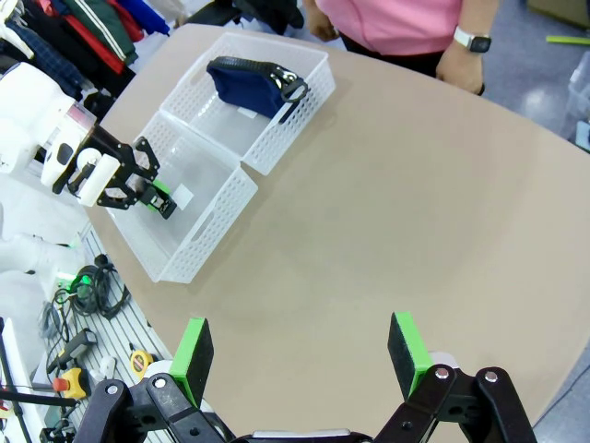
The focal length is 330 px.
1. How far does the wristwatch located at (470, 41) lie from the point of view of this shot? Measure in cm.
42.8 cm
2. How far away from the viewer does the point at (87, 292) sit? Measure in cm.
82.2 cm
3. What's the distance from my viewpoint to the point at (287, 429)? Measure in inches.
14.9 in
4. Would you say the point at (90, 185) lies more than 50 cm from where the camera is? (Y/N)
N
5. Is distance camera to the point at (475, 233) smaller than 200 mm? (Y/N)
N
